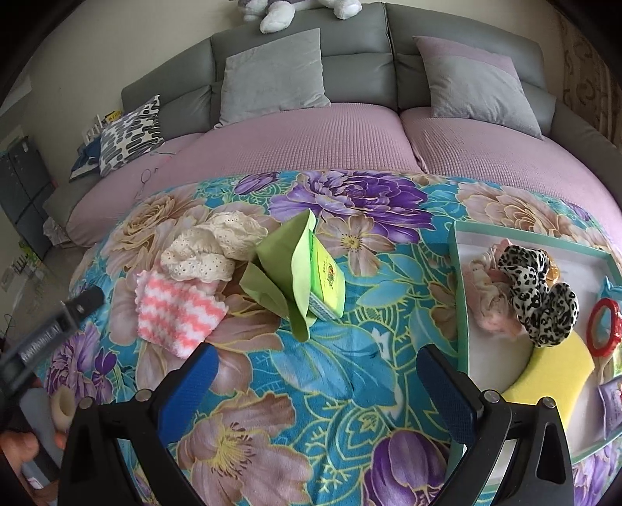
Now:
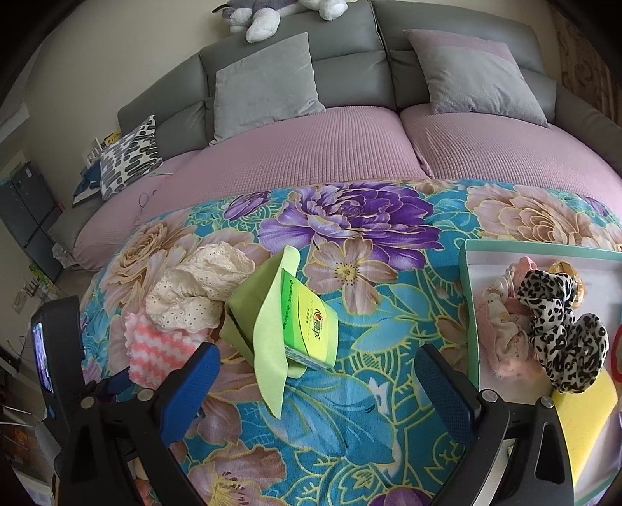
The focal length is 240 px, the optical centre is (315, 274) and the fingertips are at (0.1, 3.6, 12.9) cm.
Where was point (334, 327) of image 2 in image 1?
[342, 283]
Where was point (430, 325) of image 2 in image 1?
[423, 288]
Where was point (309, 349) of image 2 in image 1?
[324, 294]
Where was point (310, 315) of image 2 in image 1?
[326, 267]
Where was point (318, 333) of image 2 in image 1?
[331, 283]
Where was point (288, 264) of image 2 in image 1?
[310, 225]
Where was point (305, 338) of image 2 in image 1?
[322, 283]
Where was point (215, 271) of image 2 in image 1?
[233, 231]
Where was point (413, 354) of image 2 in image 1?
[409, 310]
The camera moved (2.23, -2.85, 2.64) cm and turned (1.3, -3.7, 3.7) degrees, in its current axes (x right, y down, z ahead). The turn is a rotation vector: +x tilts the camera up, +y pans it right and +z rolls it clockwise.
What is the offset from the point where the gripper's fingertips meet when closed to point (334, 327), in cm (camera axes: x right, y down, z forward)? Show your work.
Match in image 1: (342, 283)
Lens distortion: small
Without the rotation = (342, 283) rotated by (-1.3, 3.7, -3.7) degrees = (359, 286)
Shift in y = 286 - 327 = -41 px
Pixels from centre = 286 - 274 = 12 px
Depth = (focal length * move down - pixels from centre * move ahead) / shift = (240 * (-2.85) - 12 * 2.64) / (-41) = (-684 - 31.68) / (-41) = -715.68 / (-41) = 17.5 cm
Right of the camera = (x - centre x) * depth / focal length = (334 - 315) * 17.5 / 240 = 1.4 cm
Down from the camera = (y - centre y) * depth / focal length = (327 - 274) * 17.5 / 240 = 3.9 cm
From the fingertips = (right, down, depth) - fingertips = (1.4, 3.9, 17.5) - (0.1, 3.6, 12.9) = (1.3, 0.3, 4.6) cm
Between the fingers? no
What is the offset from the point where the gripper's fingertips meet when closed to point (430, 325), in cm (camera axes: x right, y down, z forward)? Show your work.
Match in image 1: (423, 288)
Lens distortion: too large to triangulate
Depth: about 16.4 cm
Right of the camera: about 8.7 cm
Down from the camera: about 3.8 cm
From the fingertips = (right, down, depth) - fingertips = (8.7, 3.8, 16.4) - (0.1, 3.6, 12.9) = (8.6, 0.2, 3.5) cm
Between the fingers? no
